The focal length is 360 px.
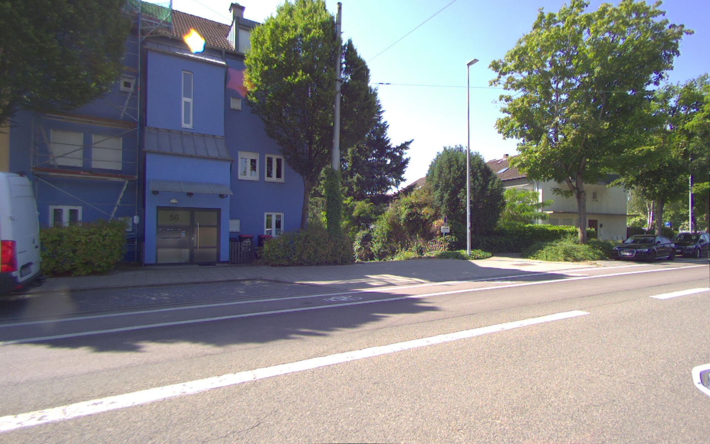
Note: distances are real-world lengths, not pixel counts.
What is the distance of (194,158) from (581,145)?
21.6 metres

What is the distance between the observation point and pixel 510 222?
2492cm

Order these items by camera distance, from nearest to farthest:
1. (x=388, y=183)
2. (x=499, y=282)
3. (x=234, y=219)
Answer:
1. (x=499, y=282)
2. (x=234, y=219)
3. (x=388, y=183)

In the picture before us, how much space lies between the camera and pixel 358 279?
37.5 ft

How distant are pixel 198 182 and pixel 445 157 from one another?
1465cm

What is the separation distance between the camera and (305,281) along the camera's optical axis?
35.5 feet

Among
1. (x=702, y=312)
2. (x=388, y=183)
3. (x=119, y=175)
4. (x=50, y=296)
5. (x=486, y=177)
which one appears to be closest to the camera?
(x=702, y=312)

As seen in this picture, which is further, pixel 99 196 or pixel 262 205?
pixel 262 205

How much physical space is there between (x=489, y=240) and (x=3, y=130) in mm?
23033

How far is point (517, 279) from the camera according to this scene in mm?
11342

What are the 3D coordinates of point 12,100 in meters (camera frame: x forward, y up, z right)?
(10.74, 3.51, -10.20)

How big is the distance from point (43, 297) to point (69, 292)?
499mm

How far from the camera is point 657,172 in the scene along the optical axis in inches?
1085

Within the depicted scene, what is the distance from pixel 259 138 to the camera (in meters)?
17.4

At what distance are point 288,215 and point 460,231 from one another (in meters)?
10.3

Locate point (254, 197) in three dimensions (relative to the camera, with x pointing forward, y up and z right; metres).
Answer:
(17.28, 1.24, -4.87)

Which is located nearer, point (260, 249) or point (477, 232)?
point (260, 249)

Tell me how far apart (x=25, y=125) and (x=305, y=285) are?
12.0m

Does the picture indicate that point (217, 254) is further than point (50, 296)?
Yes

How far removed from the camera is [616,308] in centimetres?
652

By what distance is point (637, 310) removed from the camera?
637cm

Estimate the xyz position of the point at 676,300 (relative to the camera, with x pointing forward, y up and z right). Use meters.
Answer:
(7.39, -1.47, 6.48)

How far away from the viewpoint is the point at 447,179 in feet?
73.7
